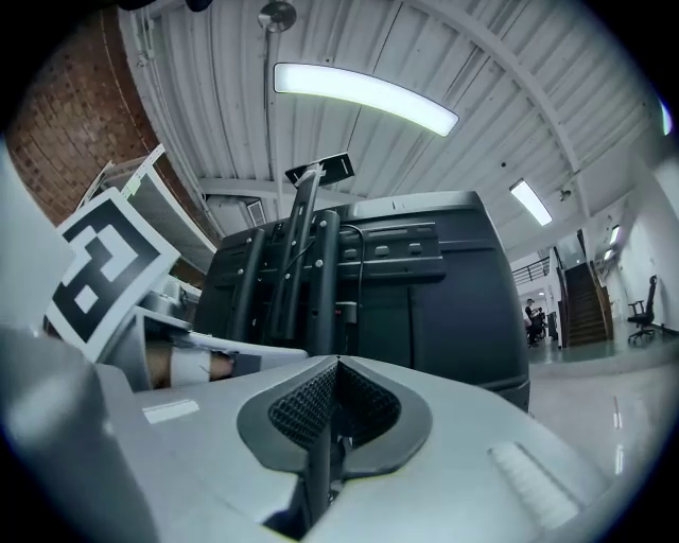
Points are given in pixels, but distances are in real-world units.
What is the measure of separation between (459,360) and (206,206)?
2.513 m

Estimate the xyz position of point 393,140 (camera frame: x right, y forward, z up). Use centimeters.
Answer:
(48.0, 118.9, 121.8)

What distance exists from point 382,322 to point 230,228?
2.500 meters

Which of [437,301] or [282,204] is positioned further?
[282,204]

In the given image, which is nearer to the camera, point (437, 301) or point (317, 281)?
point (317, 281)

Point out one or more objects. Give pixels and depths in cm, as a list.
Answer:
- poles [326, 278]: 27.7 cm

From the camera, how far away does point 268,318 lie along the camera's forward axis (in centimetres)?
33.1

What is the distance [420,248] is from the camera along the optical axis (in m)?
0.291

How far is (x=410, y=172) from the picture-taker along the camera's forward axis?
1.503 m

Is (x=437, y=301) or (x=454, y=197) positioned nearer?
(x=437, y=301)

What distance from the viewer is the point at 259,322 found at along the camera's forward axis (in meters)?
0.400

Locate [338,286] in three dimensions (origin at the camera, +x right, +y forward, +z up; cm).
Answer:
(-0.4, 32.2, -2.8)

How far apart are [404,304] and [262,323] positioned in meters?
0.364

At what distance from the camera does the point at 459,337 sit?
273 mm

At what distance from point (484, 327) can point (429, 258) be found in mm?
200

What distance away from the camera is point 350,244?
341 millimetres

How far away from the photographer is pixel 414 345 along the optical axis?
29.7cm

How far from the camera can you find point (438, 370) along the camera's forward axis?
0.855 feet
